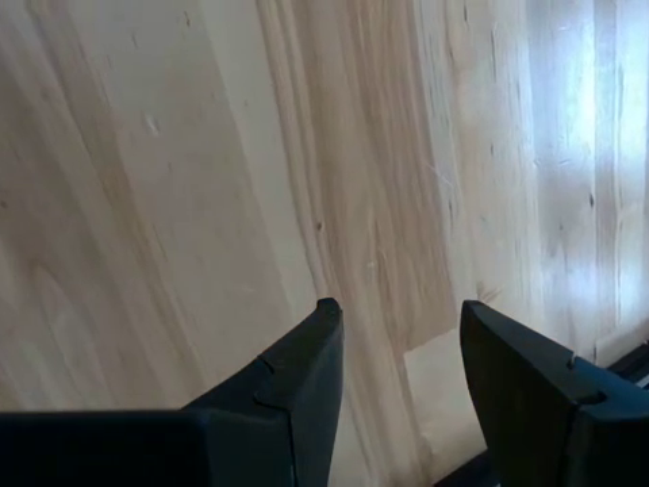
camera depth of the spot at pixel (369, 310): 18.9 cm
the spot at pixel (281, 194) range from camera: 16.1 cm
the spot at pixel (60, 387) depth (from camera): 14.9 cm
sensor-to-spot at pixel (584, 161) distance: 21.8 cm
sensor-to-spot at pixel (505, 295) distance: 21.9 cm
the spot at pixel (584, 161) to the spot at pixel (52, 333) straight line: 24.5 cm
